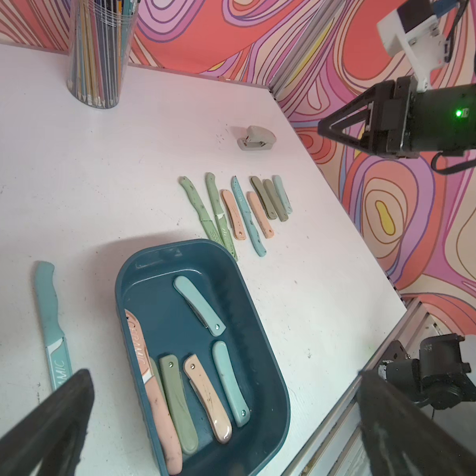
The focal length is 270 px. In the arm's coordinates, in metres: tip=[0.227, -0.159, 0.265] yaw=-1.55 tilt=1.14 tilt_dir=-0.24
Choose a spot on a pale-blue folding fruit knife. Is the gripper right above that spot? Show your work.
Pale-blue folding fruit knife: at (199, 304)
Spot straight below the gripper: (102, 414)
Offset right in the picture ≈ 0.094 m
Offset up in the picture ≈ 0.120 m
Picture right, in the arm's axes = (cos(yaw), sin(yaw)) = (cos(-1.55), sin(-1.55)) = (0.021, -1.000)
Picture up, in the arm's axes = (-sin(yaw), cos(yaw)) = (1.000, 0.021)
Move = offset right × picture right + offset up × picture up = 0.094 × (0.021, -1.000) + 0.120 × (1.000, 0.021) = (0.122, -0.091) m
Target = tip + move = (0.227, -0.159) + (0.122, -0.091) = (0.349, -0.250) m
Length of the move = √(0.122² + (-0.091)²) = 0.152 m
Lined up (within 0.02 m)? 0.152 ≥ 0.02, so no
